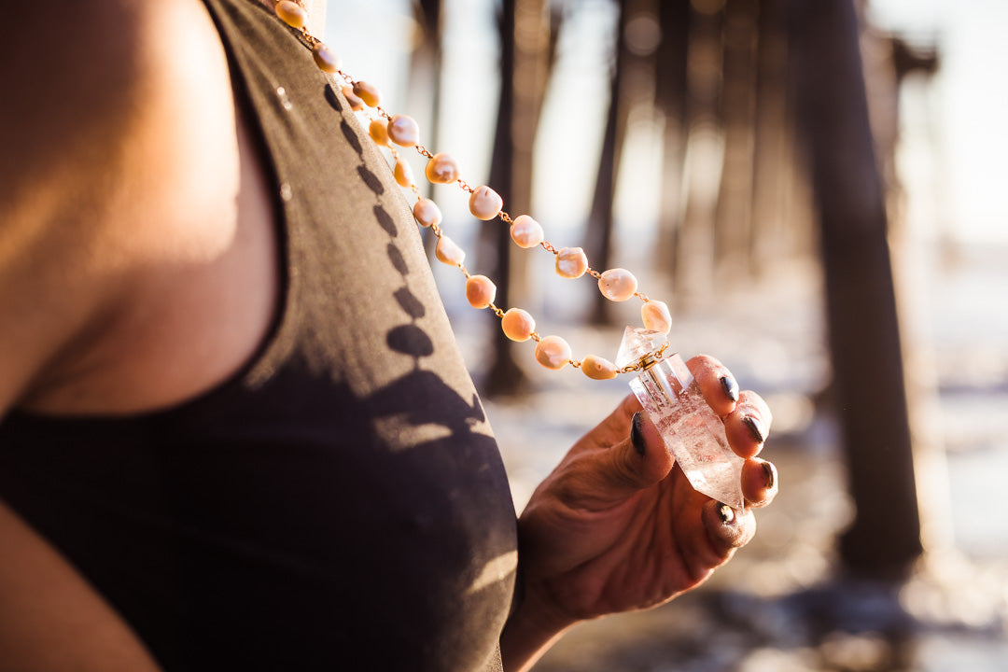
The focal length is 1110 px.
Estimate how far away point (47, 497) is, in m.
0.261
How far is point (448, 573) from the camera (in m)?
0.297
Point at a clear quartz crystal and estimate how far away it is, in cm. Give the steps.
Position in the image: (682, 417)
Edges: (628, 327), (739, 508)
Size in the image = sqrt((739 - 628)**2 + (508 - 327)**2) = 212 px
Real size ~ 6.5 cm
Depth = focal length * real size / size in the image = 1110 * 6.5 / 212 = 34.0 cm
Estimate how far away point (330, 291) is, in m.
0.281
